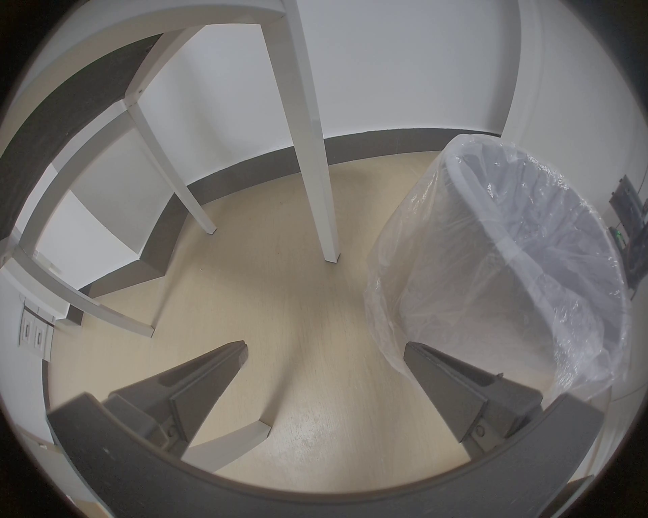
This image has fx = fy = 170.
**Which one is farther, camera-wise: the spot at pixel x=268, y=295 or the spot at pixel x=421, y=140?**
The spot at pixel x=421, y=140

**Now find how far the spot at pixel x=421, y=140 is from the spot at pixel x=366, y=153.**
8.7 inches

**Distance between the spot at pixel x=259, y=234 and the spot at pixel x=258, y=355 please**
10.9 inches

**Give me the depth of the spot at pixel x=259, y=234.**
16.4 inches

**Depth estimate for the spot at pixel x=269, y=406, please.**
8.5 inches

